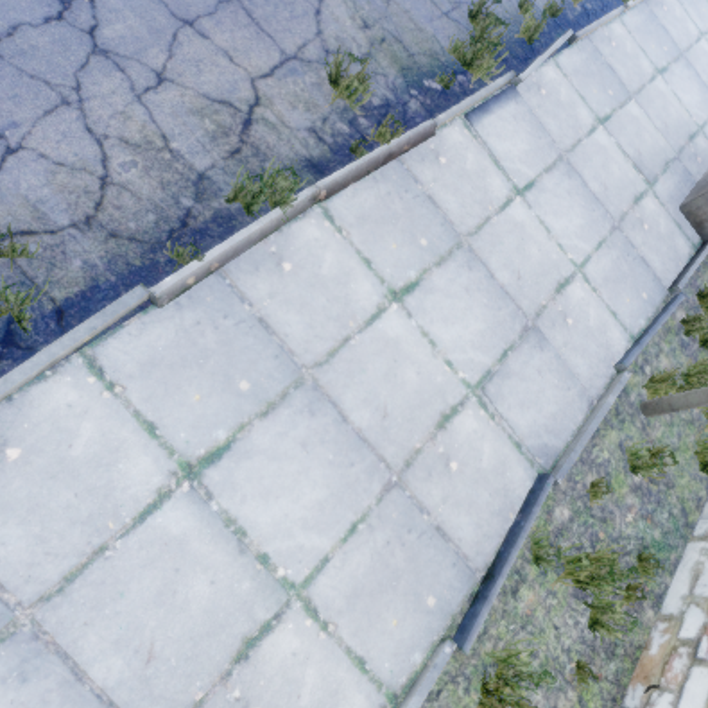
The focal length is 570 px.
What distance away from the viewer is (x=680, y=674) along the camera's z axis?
14.2ft

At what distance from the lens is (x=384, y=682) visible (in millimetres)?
3927

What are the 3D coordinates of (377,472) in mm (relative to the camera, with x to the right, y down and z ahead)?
(196, 840, 4257)

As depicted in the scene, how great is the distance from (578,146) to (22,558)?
243 inches

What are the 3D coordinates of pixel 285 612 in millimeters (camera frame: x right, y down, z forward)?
(-386, 1579, 3808)

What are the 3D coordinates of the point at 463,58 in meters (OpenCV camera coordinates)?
(1.14, -3.08, 5.61)

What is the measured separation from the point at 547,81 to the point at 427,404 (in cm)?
433

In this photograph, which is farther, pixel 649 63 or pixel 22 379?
pixel 649 63

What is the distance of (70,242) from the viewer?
3.86 metres

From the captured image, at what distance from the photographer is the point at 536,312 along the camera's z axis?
526cm

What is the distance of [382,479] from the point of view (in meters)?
4.26

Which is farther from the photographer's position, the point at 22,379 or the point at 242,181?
the point at 242,181

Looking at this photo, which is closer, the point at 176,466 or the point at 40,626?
the point at 40,626

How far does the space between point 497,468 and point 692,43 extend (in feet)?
26.0

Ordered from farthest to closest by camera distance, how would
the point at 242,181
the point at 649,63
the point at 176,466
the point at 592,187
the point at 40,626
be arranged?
the point at 649,63 > the point at 592,187 > the point at 242,181 > the point at 176,466 > the point at 40,626

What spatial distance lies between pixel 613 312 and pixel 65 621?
5.13 m

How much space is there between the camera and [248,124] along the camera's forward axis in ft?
15.0

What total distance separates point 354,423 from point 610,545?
2600 millimetres

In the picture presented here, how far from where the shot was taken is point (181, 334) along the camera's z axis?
3.98m

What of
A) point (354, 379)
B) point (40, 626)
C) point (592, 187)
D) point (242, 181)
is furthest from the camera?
point (592, 187)

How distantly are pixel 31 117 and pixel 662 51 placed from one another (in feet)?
26.5

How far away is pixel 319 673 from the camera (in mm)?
3798

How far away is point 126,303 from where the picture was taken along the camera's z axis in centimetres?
375
